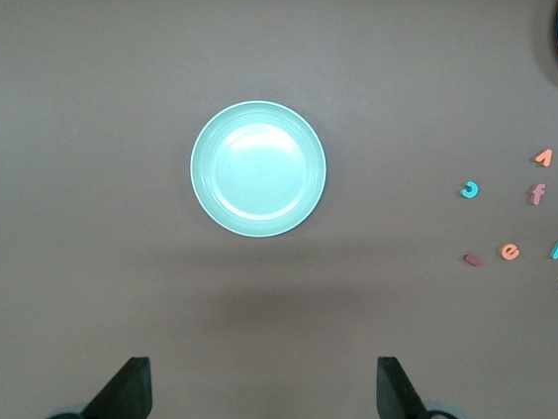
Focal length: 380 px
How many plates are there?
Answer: One plate.
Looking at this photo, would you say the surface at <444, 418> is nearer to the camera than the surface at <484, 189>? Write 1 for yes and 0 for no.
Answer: 1
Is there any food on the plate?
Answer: No, the plate is empty.
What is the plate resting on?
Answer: The plate is resting on a plain grey surface.
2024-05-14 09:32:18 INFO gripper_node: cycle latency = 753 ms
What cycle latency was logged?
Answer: The logged cycle latency was 753 ms.
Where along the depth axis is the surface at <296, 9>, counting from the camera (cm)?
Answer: It's 55.9 centimetres away.
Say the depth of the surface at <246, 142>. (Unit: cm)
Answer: Looks like 57.7 centimetres.
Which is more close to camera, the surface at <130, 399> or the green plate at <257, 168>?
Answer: The surface at <130, 399> is closer.
